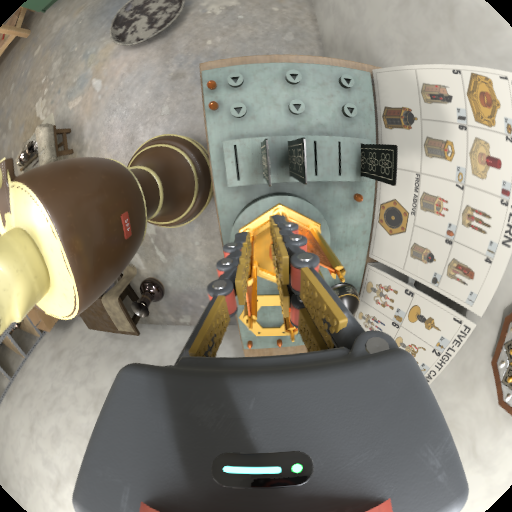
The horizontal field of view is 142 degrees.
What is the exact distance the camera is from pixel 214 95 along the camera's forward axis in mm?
282

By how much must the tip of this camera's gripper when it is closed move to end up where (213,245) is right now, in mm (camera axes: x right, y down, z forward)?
(-283, -63, 1171)

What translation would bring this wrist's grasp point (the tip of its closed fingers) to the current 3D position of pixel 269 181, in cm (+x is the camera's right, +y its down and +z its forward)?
(1.2, -8.2, 6.5)

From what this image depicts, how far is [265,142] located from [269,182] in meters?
0.049

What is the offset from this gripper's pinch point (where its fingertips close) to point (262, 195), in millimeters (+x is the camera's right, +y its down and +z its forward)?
(8, -106, 202)

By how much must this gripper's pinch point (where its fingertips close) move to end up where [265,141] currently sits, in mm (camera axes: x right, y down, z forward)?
(7, -126, 45)

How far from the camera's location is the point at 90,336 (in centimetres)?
153.2

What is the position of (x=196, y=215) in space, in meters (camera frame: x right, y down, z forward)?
(-0.332, -0.226, 1.110)

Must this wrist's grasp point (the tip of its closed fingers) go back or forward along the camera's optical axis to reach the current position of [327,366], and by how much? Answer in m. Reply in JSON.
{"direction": "back", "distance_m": 0.123}

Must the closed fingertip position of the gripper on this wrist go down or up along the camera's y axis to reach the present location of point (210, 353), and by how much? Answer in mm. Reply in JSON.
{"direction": "down", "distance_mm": 48}

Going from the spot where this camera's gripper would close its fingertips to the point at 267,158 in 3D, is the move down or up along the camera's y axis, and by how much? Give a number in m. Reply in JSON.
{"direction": "up", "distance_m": 0.107}

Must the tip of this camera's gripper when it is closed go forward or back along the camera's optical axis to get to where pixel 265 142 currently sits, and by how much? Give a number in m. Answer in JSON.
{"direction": "forward", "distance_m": 0.046}

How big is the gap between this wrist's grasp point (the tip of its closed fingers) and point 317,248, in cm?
13.6

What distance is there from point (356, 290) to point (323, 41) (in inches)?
52.67

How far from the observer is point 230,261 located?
132mm

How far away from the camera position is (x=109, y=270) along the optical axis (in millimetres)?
374

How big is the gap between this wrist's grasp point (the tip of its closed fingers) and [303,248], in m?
0.053

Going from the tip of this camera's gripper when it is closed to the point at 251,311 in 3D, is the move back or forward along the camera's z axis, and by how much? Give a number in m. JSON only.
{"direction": "forward", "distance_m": 0.108}

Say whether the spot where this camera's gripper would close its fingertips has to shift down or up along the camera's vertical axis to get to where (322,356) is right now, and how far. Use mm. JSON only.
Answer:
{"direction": "down", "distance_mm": 35}
